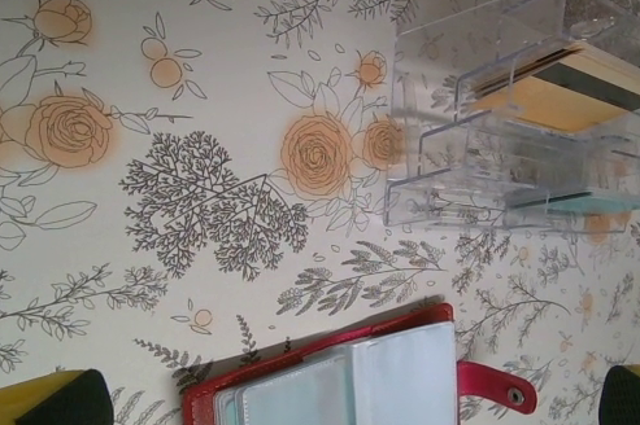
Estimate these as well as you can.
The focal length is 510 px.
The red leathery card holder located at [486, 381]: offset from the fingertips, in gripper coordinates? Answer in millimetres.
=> right 81, down 152, forward 154
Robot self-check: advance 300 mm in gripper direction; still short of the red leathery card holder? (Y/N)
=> N
